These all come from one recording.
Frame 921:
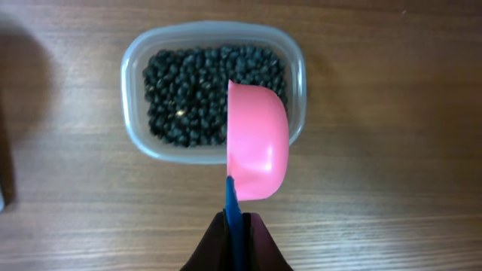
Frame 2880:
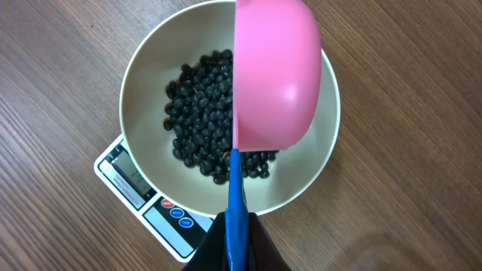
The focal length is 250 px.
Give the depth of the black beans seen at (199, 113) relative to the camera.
22.9 cm.
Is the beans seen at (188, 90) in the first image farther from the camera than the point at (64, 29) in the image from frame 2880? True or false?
False.
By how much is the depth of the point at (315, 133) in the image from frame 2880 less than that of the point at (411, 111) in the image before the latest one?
9.0 cm.
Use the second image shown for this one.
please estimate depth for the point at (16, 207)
28.1 cm.
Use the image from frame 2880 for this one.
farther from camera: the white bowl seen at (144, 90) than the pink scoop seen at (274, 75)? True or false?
True.
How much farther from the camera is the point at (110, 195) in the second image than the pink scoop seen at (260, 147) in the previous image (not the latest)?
15.8 cm.
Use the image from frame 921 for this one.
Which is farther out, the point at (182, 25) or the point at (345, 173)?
The point at (345, 173).
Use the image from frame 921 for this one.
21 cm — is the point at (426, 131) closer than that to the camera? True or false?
False.
